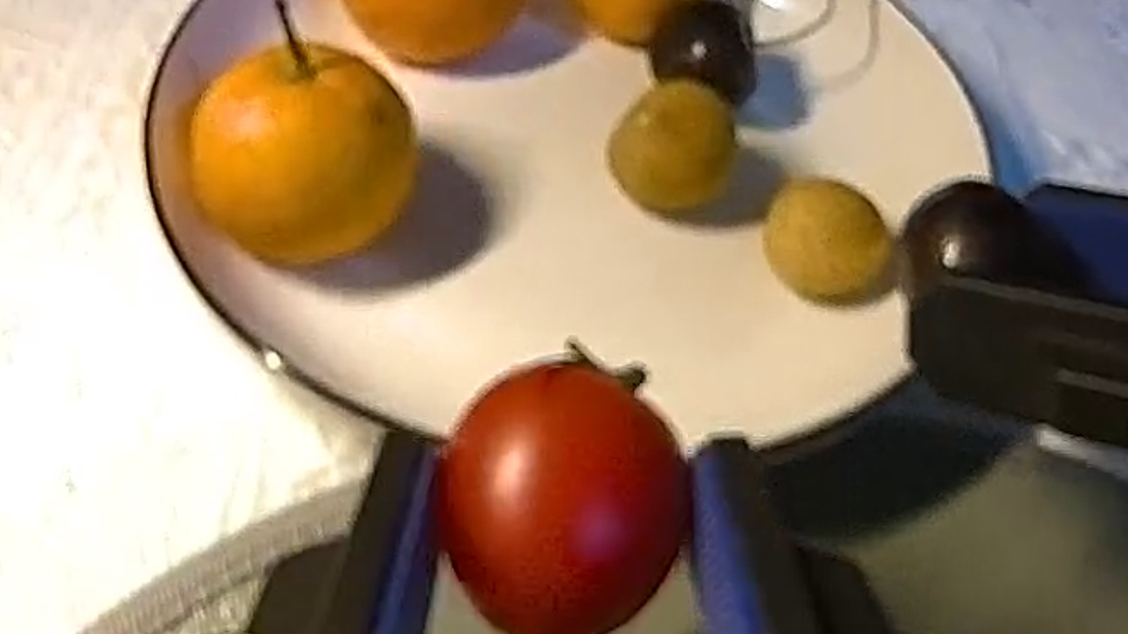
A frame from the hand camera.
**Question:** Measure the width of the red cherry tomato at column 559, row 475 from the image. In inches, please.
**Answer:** approx. 1.1 in

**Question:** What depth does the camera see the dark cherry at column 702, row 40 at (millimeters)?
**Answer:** approx. 236 mm

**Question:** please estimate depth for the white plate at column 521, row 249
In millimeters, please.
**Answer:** approx. 216 mm

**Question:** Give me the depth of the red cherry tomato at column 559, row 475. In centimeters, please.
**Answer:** approx. 10.9 cm

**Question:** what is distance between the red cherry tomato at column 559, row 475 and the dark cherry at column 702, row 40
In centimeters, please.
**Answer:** approx. 14.7 cm

